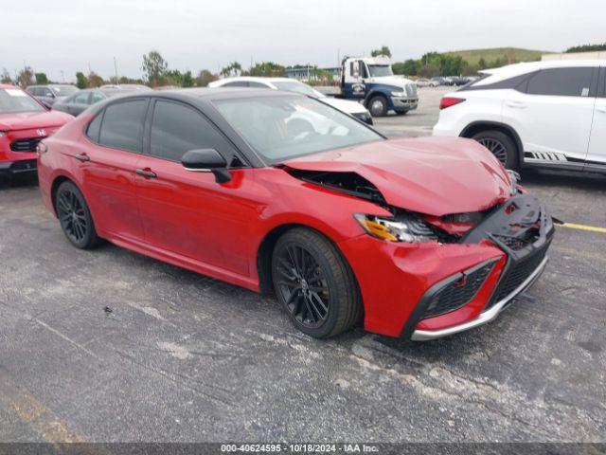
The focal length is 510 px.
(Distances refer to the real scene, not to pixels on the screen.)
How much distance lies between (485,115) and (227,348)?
5412 mm

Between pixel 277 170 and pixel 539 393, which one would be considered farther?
pixel 277 170

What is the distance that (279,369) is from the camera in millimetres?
2939

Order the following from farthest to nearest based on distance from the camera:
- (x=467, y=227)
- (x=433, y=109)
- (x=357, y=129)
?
(x=433, y=109) → (x=357, y=129) → (x=467, y=227)

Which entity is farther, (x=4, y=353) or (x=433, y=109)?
(x=433, y=109)

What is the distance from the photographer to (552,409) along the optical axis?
2502mm

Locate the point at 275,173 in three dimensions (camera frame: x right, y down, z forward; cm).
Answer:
(-18, -34, 327)

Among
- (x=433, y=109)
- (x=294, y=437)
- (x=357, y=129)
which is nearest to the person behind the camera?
(x=294, y=437)

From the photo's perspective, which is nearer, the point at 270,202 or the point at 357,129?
the point at 270,202

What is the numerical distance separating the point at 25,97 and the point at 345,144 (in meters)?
7.53

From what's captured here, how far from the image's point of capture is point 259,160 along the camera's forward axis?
133 inches

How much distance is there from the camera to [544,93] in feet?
22.0

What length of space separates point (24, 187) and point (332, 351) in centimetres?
725

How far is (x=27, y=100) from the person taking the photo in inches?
358

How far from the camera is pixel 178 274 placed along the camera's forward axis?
4391 mm

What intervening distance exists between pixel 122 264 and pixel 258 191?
2.05 metres

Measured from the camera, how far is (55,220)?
20.6 ft

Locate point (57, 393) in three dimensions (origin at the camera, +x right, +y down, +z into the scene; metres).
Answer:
(-1.34, 0.91, 2.81)

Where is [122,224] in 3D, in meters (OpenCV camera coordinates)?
(-1.53, -0.03, 4.38)

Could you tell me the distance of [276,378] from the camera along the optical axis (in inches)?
112

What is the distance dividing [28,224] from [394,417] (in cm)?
530

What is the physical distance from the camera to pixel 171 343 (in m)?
3.28

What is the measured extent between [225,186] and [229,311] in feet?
2.96
